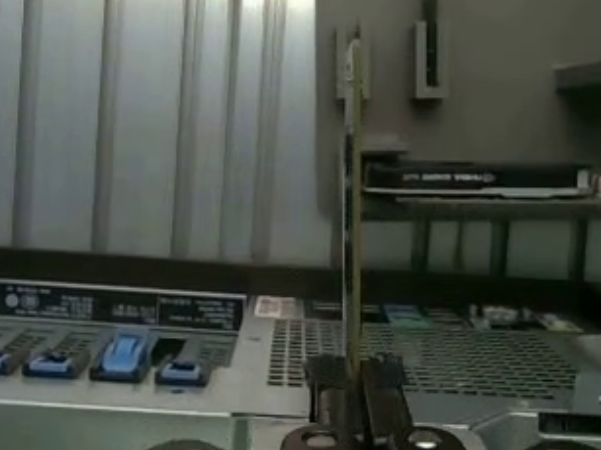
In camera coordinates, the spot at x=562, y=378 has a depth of 27.0 centimeters.
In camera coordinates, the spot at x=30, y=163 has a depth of 37.9 centimeters.
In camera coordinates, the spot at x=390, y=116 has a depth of 36.5 centimeters.
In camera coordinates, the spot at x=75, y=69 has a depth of 37.4 centimeters.
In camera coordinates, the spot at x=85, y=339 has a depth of 34.5 centimeters.
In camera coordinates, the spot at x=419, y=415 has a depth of 22.4 centimeters.
